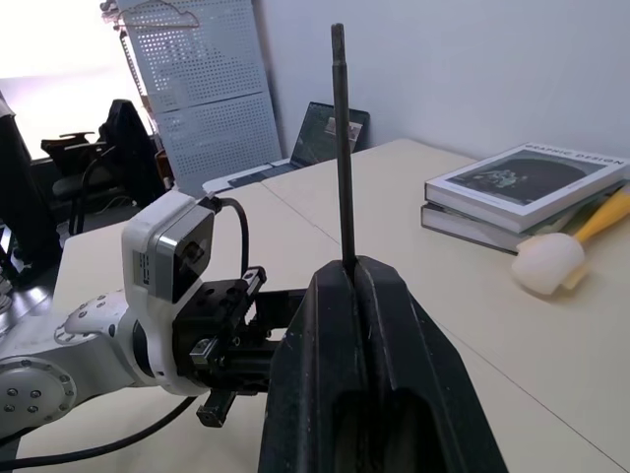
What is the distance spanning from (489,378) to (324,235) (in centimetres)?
31.2

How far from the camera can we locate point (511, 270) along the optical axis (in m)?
0.450

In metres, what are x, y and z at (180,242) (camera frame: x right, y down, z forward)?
(-0.063, 0.003, 0.188)

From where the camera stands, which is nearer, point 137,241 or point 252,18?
point 137,241

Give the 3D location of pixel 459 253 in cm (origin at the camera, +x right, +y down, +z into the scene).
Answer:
(18.9, 2.1, 49.2)

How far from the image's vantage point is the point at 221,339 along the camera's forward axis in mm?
212

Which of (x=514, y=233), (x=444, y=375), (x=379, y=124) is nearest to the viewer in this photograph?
(x=444, y=375)

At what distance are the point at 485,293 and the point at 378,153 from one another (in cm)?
50.4

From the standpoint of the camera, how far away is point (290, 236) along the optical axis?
592 mm

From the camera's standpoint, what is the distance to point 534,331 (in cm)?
36.4

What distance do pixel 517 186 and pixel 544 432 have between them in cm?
31.5

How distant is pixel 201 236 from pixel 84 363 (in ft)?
0.371

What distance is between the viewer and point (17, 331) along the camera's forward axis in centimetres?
26.2

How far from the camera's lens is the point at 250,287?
24.9cm

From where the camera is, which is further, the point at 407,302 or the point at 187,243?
the point at 187,243

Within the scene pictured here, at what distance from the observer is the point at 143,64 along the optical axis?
4.271 feet

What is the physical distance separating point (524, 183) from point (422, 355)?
515 mm

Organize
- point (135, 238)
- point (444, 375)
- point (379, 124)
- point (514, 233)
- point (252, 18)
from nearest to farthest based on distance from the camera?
point (444, 375)
point (135, 238)
point (514, 233)
point (379, 124)
point (252, 18)

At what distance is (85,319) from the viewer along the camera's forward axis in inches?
9.40

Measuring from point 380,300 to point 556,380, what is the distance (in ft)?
1.064

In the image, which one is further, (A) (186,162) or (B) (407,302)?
(A) (186,162)

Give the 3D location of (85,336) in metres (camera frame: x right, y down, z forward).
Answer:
(-0.138, 0.060, 0.234)

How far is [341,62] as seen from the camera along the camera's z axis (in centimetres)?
9.1
